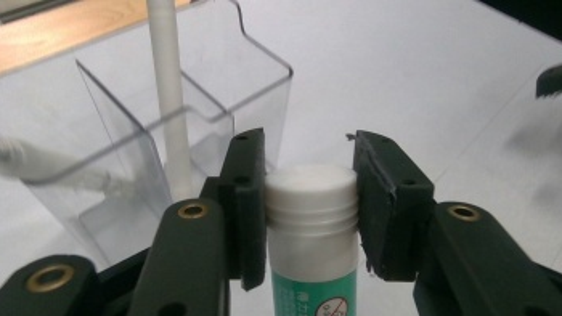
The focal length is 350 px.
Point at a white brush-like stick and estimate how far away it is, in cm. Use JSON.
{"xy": [166, 89], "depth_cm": 17.8}
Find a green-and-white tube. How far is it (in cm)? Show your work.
Location: (313, 265)
Edges: (272, 275), (355, 275)
Size in the image = 355 - 272 = 83 px
Physical size ≈ 2.5 cm
Distance = focal length * physical size / size in the image = 350 * 2.5 / 83 = 10.5 cm
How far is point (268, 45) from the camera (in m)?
0.332
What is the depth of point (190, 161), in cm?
16.3
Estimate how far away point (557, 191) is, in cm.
27.1
